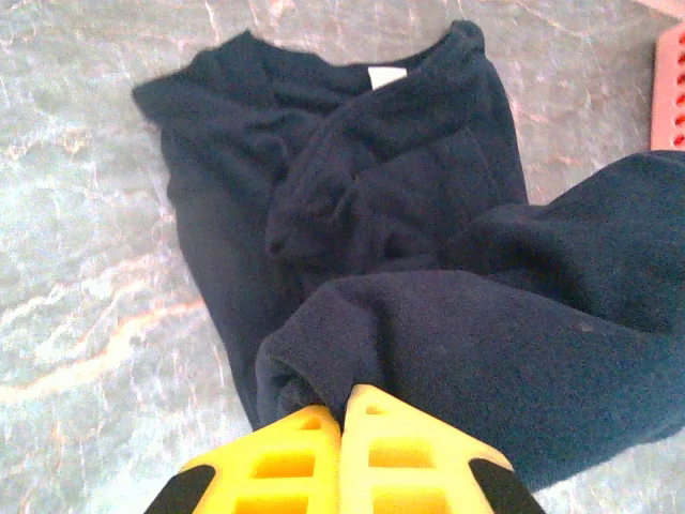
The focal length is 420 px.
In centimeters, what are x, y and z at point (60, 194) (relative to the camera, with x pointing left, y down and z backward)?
(13.2, -3.0, -19.9)

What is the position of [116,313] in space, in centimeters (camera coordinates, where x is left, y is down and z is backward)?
(10.9, 2.7, -20.7)

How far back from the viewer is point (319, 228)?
9.04 inches

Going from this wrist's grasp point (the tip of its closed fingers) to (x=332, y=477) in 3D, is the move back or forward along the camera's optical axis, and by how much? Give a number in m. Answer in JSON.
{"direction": "back", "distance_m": 0.033}

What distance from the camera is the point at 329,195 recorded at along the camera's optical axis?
0.23 meters

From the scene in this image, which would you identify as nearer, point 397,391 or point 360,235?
point 397,391

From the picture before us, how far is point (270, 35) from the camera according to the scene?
23.1cm

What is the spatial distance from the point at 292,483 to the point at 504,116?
0.884 ft

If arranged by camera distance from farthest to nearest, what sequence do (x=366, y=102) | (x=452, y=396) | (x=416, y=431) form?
(x=366, y=102), (x=452, y=396), (x=416, y=431)

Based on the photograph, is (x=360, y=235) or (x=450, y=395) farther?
(x=360, y=235)

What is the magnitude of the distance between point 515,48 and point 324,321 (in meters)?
0.27

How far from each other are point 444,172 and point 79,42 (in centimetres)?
20.4

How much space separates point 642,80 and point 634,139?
47mm

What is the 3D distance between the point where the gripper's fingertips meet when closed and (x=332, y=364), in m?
0.01

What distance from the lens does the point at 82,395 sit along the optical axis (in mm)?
203

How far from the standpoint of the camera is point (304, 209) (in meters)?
0.23

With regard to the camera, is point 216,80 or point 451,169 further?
point 451,169

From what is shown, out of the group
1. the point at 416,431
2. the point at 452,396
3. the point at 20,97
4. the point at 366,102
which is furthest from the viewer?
the point at 366,102

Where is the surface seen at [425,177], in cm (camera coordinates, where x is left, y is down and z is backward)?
(-5.3, -4.8, -25.1)

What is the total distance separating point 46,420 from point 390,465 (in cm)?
19.8

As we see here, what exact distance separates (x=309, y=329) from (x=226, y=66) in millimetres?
170

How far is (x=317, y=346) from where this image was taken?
0.10 meters

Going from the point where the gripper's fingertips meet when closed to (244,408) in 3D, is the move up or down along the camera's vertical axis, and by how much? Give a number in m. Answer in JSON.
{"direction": "down", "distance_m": 0.047}

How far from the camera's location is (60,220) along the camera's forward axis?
19.9cm

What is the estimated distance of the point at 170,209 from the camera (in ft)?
0.70

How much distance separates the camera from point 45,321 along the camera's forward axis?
0.20 m

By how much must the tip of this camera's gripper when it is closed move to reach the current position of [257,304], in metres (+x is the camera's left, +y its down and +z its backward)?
(0.043, -0.010, -0.128)
